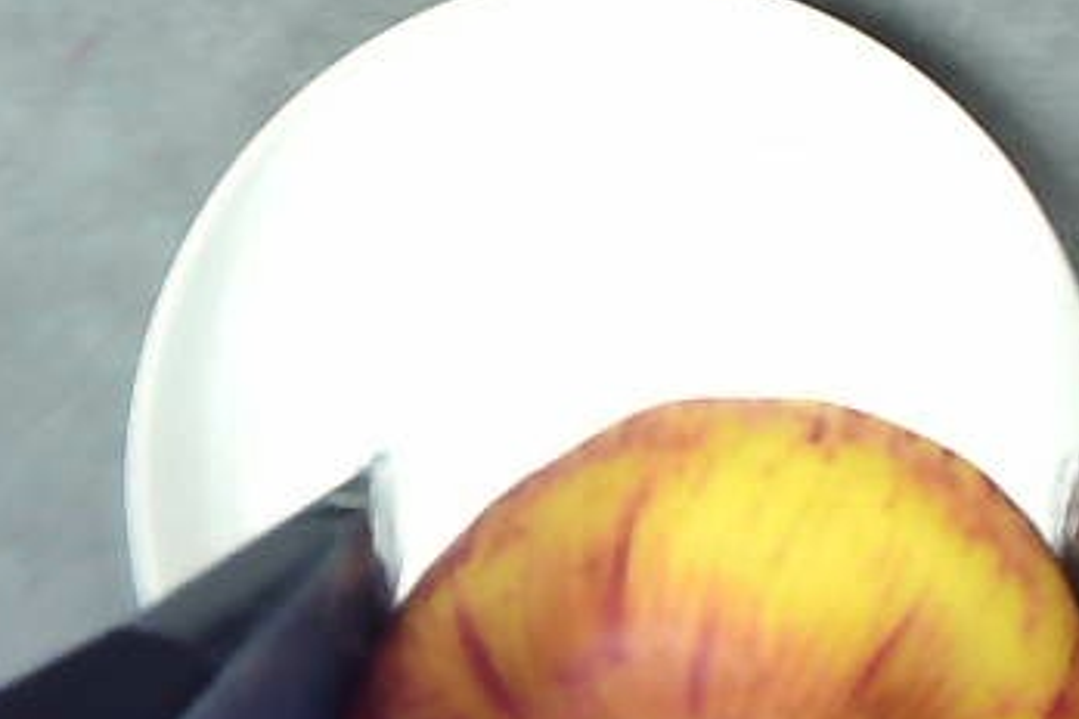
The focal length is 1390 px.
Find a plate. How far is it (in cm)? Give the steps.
Pixel: (618, 240)
Endpoints: (157, 305), (1057, 242)
Size in the image = sqrt((1057 - 157)^2 + (305 - 242)^2) = 902 px
Physical size ≈ 18.8 cm
Distance from the camera = focal length * physical size / size in the image = 1390 * 18.8 / 902 = 29.0 cm
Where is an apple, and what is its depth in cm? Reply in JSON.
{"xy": [736, 683], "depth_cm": 9.3}
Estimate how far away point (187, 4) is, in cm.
32.9
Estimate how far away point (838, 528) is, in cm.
9.9
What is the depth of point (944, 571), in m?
0.099
